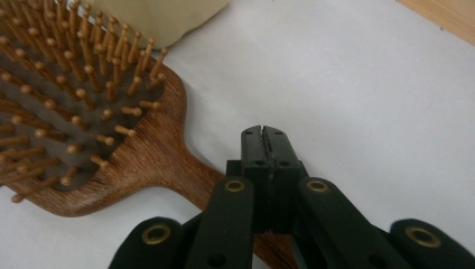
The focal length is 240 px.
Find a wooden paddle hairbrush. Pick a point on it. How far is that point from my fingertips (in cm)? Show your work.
Where the fingertips would meet: at (256, 148), depth ≈ 11.2 cm
Wooden paddle hairbrush: at (93, 98), depth ≈ 10.0 cm
Ahead = object depth - fingertip depth = 10.0 - 11.2 = -1.2 cm
Right of the fingertips ≈ -6.8 cm
Down from the fingertips ≈ -2.1 cm
Distance = √(ahead² + right² + down²) = √((-1.2)² + (-6.8)² + (-2.1)²) = 7.2 cm
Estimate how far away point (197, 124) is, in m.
0.129
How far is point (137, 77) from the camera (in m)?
0.100
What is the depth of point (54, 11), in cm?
10.5
